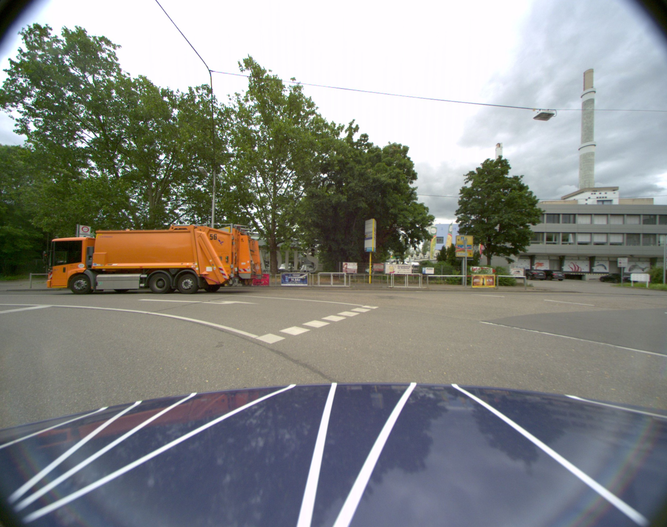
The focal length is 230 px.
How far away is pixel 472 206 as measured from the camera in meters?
20.2

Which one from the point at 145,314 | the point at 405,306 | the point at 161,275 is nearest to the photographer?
the point at 145,314

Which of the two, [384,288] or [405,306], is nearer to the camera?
[405,306]

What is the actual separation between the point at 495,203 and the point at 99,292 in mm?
27358

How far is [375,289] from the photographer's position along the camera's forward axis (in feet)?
53.4

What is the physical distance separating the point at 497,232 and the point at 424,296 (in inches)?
494

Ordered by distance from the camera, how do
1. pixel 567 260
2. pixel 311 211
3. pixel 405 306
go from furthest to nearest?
1. pixel 567 260
2. pixel 311 211
3. pixel 405 306

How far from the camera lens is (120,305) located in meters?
8.90

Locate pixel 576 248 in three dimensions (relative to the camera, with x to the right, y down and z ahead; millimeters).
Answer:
(39840, -2874, 38628)

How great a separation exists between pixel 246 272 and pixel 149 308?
4.13 m

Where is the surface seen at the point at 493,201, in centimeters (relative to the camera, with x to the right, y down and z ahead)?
(1569, -644, 2320)

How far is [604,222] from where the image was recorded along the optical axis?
3876 centimetres

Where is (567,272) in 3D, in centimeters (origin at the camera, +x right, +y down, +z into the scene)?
(4110, 109, 4143)

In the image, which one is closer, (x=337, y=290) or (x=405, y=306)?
(x=405, y=306)

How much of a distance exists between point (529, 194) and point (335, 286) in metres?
17.4

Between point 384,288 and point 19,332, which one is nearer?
point 19,332

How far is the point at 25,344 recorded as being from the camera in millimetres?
4681

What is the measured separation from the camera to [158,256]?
1134 centimetres

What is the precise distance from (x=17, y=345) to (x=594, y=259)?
63.0 m

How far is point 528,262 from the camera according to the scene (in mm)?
41845

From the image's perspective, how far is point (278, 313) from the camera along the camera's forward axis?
7.59 metres

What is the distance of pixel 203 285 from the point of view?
11515mm

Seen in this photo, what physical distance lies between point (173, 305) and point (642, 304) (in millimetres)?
20831
